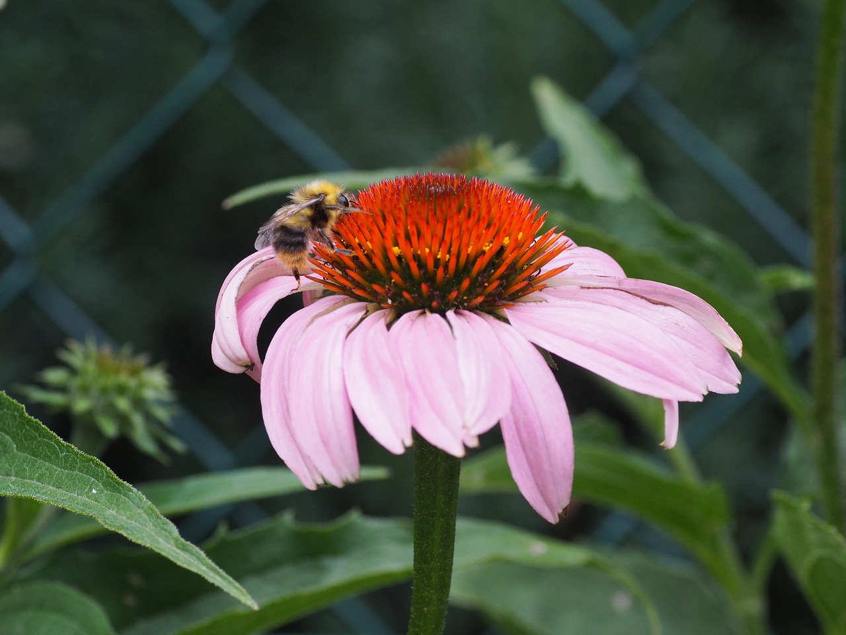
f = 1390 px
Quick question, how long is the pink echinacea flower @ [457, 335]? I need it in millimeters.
71 millimetres
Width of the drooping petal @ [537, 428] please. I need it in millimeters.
9 millimetres
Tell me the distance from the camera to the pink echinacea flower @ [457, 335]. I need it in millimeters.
185 millimetres
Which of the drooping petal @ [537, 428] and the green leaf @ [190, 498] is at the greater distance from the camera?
the green leaf
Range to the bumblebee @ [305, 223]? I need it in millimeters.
211 millimetres
